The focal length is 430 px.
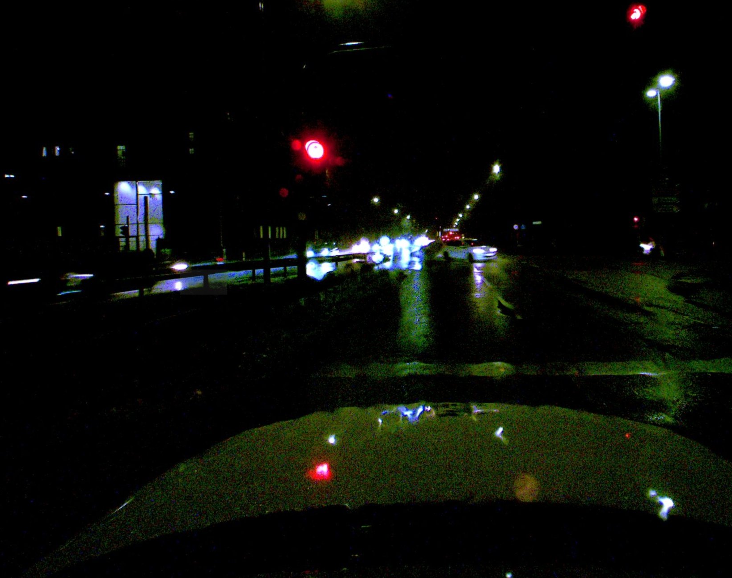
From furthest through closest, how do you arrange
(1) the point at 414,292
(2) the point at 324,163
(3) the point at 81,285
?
(1) the point at 414,292 → (3) the point at 81,285 → (2) the point at 324,163

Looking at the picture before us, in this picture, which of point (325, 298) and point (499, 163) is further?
point (499, 163)

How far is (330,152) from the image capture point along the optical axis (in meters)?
8.90

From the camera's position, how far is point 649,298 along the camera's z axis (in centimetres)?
943

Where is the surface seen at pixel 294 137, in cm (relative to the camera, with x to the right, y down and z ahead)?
(-141, -306, 895)

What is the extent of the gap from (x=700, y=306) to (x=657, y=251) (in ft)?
79.7

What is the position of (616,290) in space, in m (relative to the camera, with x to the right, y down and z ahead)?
(6.85, 0.12, 10.97)

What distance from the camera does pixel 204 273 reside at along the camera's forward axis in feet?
47.9

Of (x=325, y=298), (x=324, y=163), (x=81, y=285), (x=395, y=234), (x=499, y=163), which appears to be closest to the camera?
(x=324, y=163)

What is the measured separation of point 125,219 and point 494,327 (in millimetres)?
28846

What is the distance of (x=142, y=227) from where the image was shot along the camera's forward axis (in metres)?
31.1

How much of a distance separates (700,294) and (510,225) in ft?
138

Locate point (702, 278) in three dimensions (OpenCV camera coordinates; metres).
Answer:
(11.26, -0.25, 12.89)

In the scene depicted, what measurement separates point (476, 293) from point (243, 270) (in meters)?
8.29

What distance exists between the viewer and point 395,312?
936cm

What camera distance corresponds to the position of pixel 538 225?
42.9m

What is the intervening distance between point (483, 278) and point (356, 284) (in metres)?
5.46

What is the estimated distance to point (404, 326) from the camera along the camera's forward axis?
7.75 meters

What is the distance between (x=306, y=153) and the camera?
8.99 meters

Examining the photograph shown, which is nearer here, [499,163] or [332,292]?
[332,292]

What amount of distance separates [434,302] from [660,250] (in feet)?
84.8

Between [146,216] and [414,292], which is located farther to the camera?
[146,216]

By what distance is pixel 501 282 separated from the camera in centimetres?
1413
